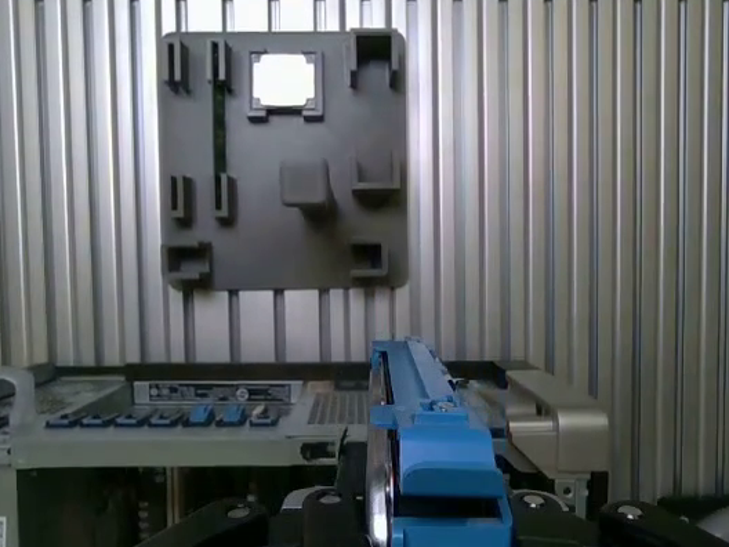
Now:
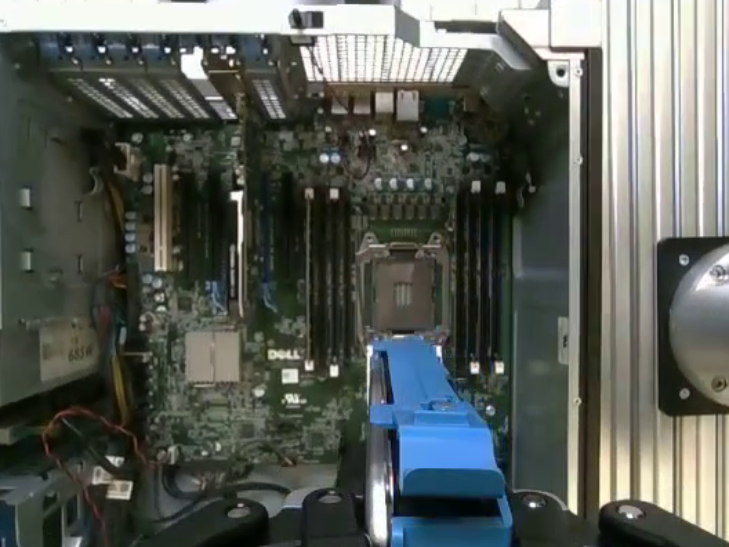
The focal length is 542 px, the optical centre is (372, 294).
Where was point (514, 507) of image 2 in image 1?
on the gripper
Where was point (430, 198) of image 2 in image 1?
hidden
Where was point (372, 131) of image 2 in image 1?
hidden
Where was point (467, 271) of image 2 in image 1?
hidden
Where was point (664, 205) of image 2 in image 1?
[665, 464]
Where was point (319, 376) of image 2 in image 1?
out of view
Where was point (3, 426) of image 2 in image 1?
out of view
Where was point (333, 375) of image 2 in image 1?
out of view
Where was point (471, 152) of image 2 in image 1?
hidden
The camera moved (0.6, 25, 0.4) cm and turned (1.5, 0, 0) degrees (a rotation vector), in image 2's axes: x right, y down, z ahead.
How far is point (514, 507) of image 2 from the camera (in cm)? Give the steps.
Match in image 1: it moves with the camera, so can't triangulate
Depth ≈ 10.0 cm
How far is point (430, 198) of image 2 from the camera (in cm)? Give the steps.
Match in image 1: hidden, so can't triangulate
Depth ≈ 45.3 cm
